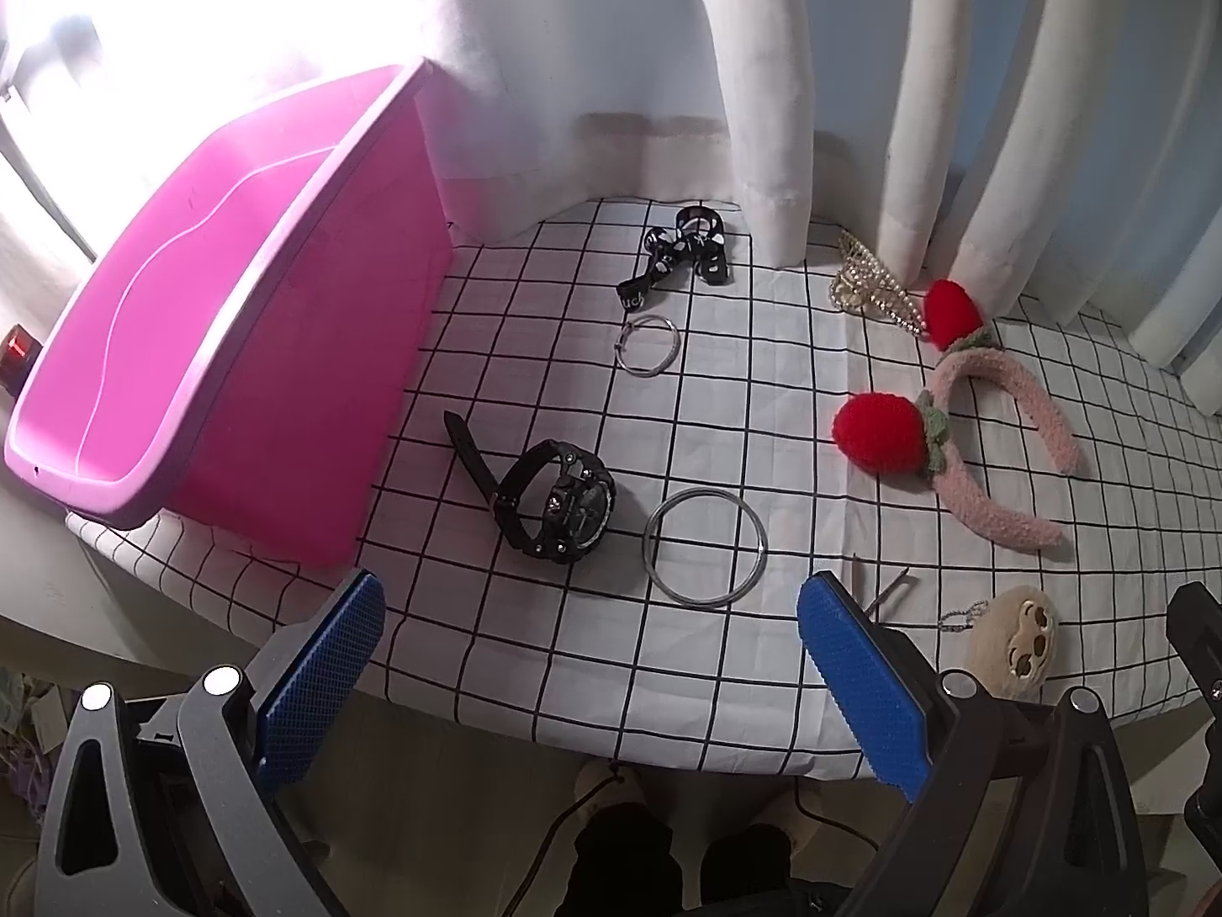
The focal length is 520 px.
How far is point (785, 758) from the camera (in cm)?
22.2
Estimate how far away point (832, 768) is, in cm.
21.6
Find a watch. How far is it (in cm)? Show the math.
Location: (580, 501)
Edge pixels: (507, 541), (532, 447)
Size in pixels = √((532 − 507)² + (541 − 447)²) = 97 px
Real size ≈ 5.5 cm
Distance from the camera = focal length × real size ÷ size in pixels = 520 × 5.5 ÷ 97 = 29.5 cm
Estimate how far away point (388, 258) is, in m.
0.307
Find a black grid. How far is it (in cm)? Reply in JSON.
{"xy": [580, 657], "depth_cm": 26.4}
